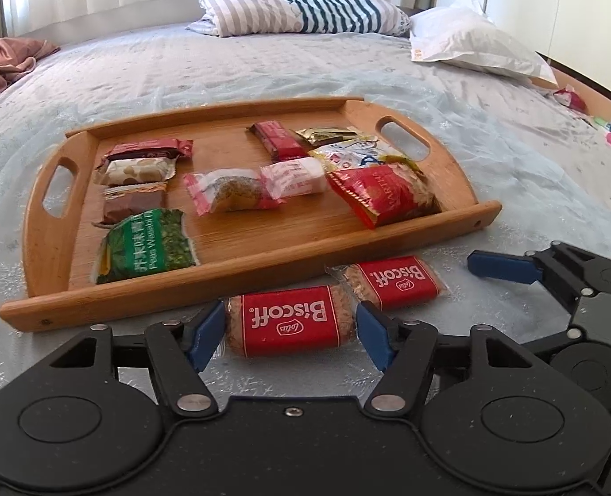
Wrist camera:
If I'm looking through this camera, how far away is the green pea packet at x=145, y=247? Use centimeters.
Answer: The camera is 18.0 centimeters from the green pea packet at x=145, y=247.
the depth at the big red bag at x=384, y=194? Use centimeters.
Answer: It's 21.5 centimeters away.
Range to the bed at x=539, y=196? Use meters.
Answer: Maybe 0.320 meters.
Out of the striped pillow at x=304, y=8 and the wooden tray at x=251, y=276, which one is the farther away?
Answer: The striped pillow sits farther back.
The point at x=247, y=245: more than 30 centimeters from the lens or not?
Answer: No.
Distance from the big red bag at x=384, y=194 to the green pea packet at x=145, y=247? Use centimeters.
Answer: Roughly 15.6 centimeters in a straight line.
